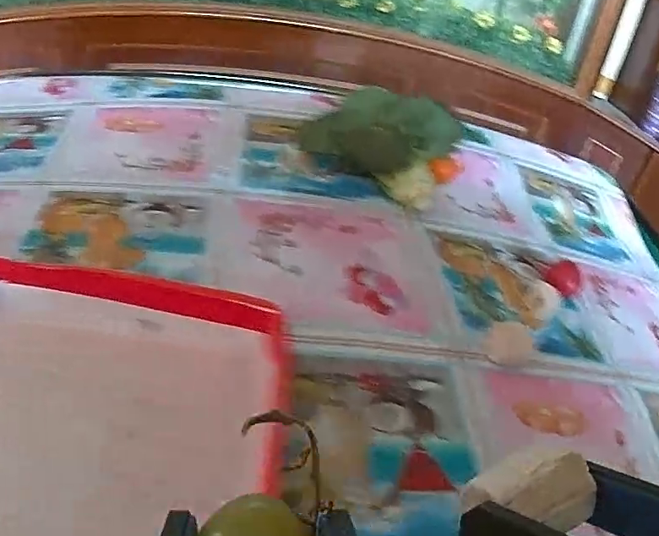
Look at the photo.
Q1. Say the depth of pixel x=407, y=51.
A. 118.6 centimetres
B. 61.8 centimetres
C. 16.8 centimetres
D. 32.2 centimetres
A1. A

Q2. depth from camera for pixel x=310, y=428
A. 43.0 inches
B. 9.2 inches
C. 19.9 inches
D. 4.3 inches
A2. B

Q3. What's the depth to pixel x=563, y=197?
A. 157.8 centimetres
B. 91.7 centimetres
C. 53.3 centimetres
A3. C

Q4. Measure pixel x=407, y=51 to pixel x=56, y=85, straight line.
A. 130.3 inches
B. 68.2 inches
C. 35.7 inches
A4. C

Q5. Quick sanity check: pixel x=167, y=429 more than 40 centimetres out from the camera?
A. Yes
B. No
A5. B

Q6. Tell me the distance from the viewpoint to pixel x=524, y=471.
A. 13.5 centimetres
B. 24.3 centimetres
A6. A

